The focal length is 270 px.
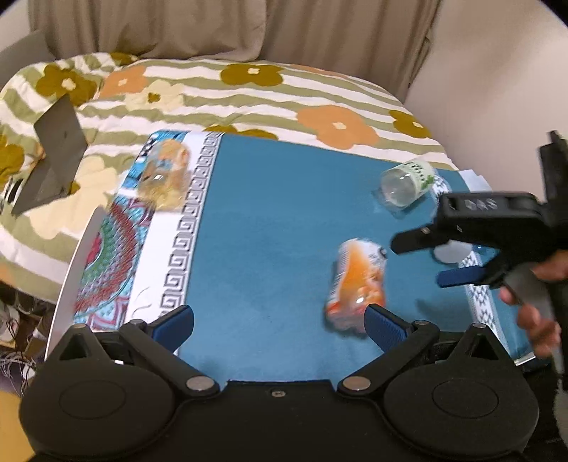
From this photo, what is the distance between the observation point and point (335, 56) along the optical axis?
1.152 m

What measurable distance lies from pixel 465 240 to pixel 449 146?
114.7cm

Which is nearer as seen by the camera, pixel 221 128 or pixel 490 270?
pixel 490 270

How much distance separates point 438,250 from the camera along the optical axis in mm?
328

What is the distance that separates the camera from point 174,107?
2.566 feet

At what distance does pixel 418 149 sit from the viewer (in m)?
0.818

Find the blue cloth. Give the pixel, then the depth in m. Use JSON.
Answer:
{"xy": [276, 220], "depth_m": 0.339}

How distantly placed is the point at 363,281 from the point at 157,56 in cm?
155.5

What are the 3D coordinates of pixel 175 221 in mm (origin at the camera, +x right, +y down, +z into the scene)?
(-128, -32, 313)

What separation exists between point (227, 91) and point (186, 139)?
608 millimetres

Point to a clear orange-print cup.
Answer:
(165, 177)

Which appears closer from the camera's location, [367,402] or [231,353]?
[367,402]

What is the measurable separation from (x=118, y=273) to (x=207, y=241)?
11.4 centimetres

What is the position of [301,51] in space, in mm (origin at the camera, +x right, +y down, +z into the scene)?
(120, -1038, 1127)

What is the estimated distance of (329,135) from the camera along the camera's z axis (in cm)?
79.1

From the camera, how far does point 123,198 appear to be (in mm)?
313

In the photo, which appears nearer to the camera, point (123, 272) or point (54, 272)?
point (123, 272)

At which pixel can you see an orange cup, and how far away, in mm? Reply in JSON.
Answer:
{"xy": [356, 280], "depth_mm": 247}

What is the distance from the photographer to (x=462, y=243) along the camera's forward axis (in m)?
0.304

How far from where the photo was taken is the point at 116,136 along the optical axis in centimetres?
65.8
